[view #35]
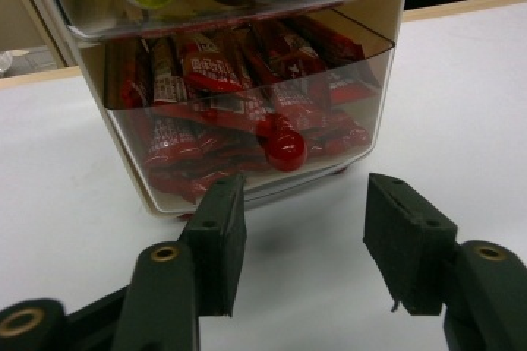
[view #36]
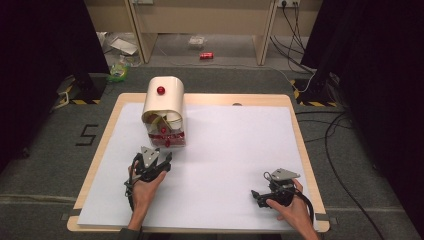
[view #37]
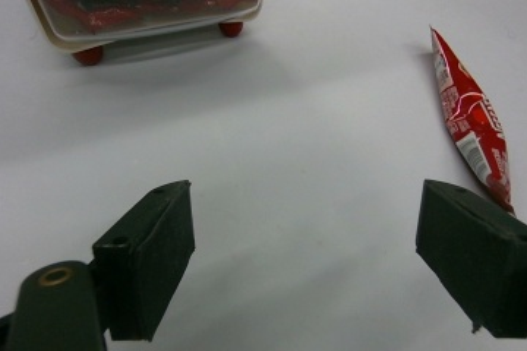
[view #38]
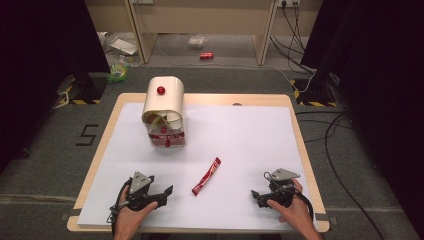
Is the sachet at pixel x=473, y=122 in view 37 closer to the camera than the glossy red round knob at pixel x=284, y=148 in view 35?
no

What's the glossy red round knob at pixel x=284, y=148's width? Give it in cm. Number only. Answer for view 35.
1.5

